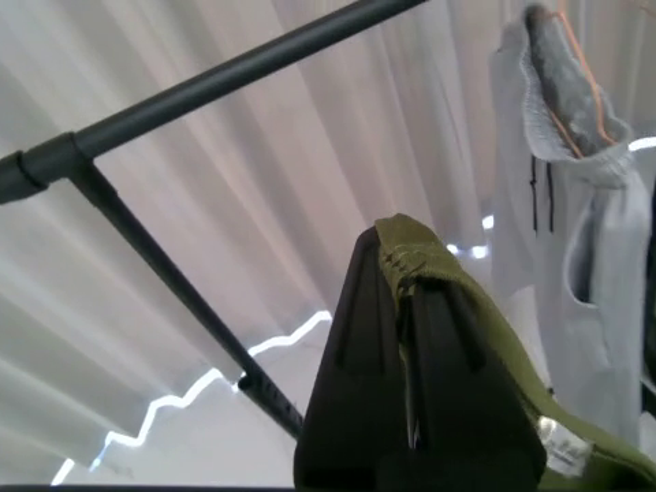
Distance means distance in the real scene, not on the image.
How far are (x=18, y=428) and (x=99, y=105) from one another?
102.3cm

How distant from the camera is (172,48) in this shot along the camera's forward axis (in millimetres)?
945

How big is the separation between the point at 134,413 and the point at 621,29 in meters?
1.98

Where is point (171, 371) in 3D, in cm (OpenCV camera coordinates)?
(-51.5, 41.6, 149.8)

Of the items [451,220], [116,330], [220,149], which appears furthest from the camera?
[451,220]

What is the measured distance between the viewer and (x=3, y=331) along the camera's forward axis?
118.0 centimetres

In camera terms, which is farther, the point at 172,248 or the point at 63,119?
the point at 172,248

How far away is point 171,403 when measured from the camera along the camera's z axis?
5.122ft

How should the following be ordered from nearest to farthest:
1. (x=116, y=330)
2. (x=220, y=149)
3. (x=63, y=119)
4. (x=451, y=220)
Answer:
1. (x=63, y=119)
2. (x=220, y=149)
3. (x=116, y=330)
4. (x=451, y=220)

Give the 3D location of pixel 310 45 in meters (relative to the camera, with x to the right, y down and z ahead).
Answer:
(-0.015, -0.179, 0.401)

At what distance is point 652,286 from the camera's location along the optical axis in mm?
835

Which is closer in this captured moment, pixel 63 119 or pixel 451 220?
pixel 63 119

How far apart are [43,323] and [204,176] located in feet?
1.95

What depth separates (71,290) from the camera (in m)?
1.19

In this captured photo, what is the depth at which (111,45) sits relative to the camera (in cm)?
90.4

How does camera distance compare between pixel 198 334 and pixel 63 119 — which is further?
pixel 198 334

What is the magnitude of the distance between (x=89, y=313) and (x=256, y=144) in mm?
659

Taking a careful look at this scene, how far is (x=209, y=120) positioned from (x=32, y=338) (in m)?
0.77

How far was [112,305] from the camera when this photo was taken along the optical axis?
1267 mm

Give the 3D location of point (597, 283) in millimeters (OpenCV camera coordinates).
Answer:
(268, 37, 425)

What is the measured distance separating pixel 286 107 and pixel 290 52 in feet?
2.42

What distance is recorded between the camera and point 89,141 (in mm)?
379

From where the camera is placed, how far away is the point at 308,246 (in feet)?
4.63
